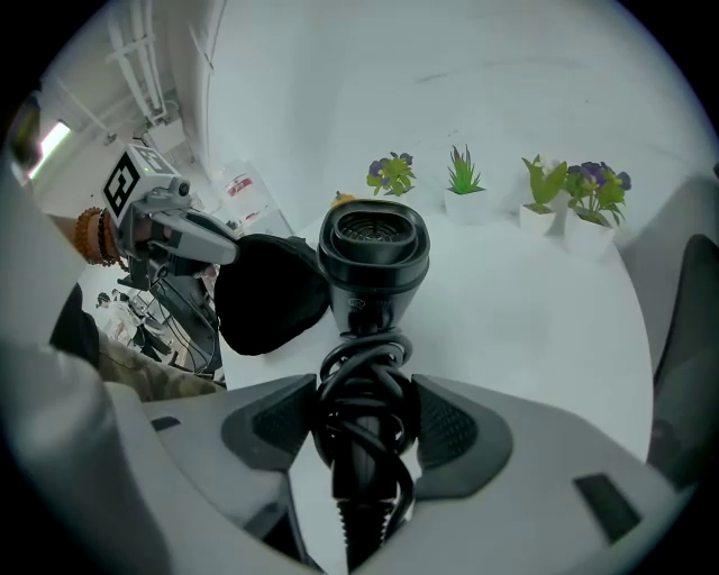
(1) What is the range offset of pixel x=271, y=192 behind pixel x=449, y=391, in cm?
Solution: 103.8
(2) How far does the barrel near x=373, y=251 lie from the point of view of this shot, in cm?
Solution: 9.2
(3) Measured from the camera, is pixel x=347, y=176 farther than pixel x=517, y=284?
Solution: Yep
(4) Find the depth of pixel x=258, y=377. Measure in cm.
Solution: 20.6
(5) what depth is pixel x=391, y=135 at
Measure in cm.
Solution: 35.0
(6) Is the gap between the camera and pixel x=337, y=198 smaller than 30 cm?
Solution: Nope
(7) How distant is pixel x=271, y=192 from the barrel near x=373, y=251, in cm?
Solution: 144.1
